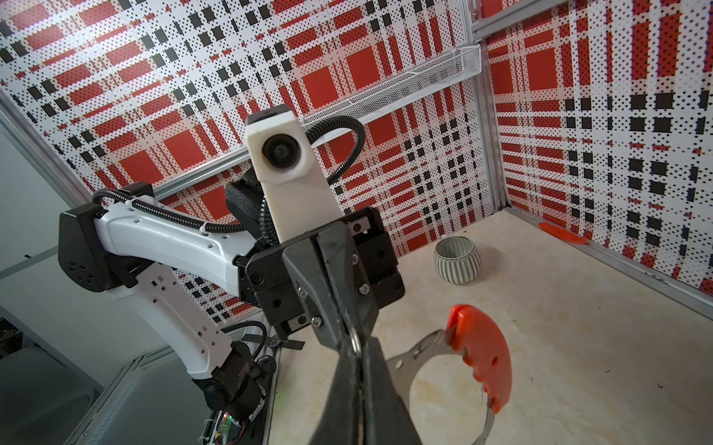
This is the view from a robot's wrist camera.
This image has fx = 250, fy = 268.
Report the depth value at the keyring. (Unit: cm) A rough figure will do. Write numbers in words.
No keyring visible
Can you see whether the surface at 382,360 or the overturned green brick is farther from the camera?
Overturned green brick not found
distance from camera to the ribbed cup, in cm? A rough figure will do. Write numbers in words.
Fifty-four centimetres
So how far is the small red-orange strip seen at 563,232 from the surface at 72,129, in cm? A rough figure will do. Write numbers in words.
One hundred sixteen centimetres
